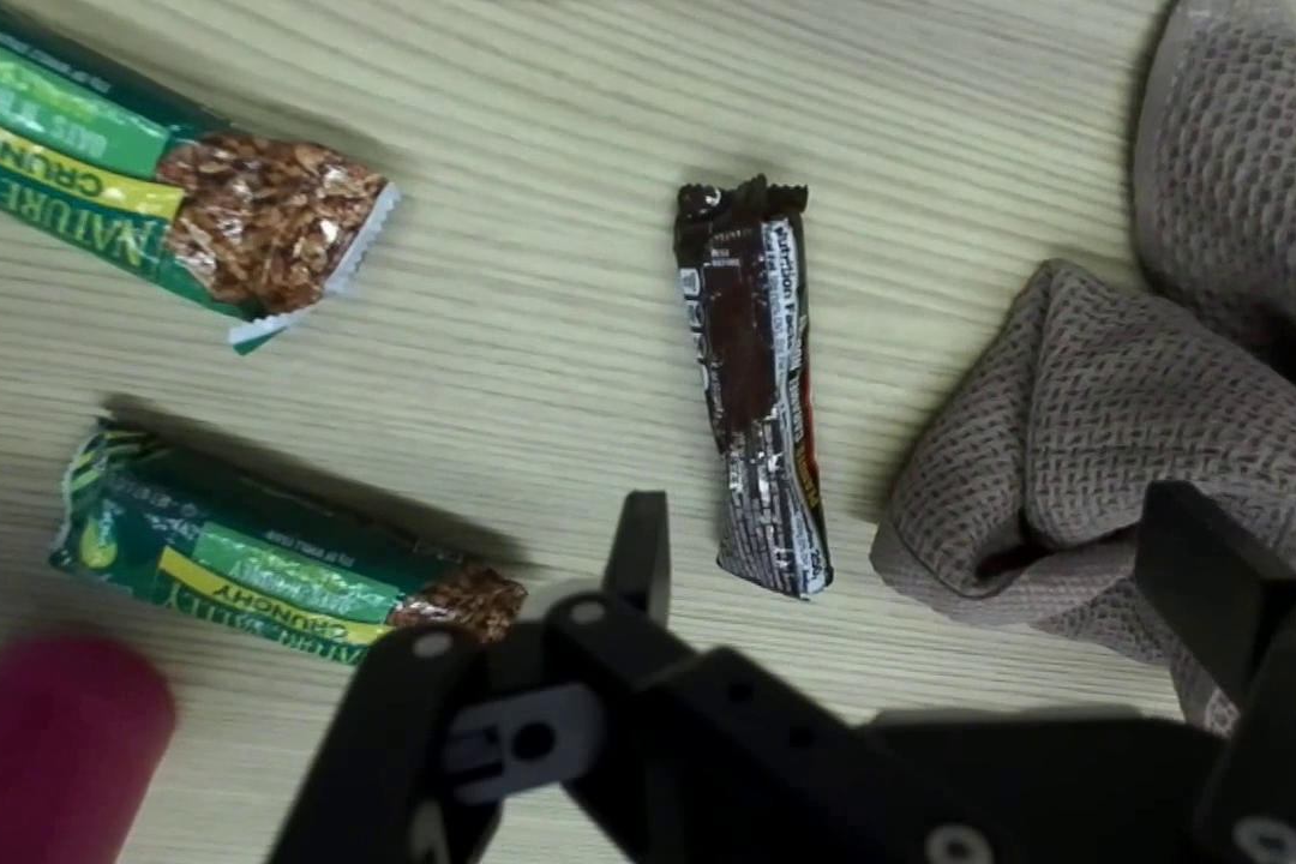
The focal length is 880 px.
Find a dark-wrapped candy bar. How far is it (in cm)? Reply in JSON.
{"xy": [756, 383], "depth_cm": 23.4}
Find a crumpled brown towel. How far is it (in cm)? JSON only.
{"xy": [1177, 408], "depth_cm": 21.9}
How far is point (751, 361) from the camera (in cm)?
23.1
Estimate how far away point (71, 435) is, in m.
0.243
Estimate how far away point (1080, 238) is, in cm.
25.7
